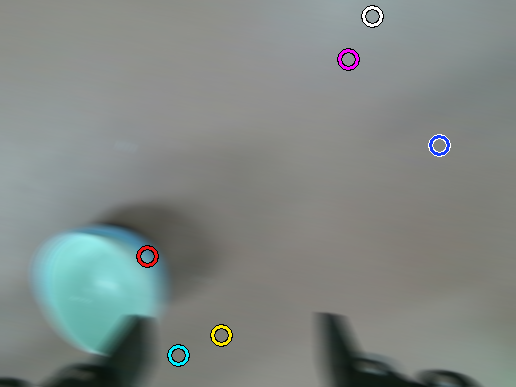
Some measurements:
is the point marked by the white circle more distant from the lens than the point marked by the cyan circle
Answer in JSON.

{"estimate": false}

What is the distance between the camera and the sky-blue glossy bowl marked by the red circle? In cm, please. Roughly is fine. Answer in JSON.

{"estimate_cm": 39}

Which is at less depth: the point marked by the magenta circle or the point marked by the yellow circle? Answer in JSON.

{"estimate": "point marked by the magenta circle"}

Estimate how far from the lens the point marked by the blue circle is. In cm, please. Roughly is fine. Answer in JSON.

{"estimate_cm": 39}

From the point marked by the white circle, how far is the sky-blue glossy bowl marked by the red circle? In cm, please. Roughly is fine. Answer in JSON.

{"estimate_cm": 33}

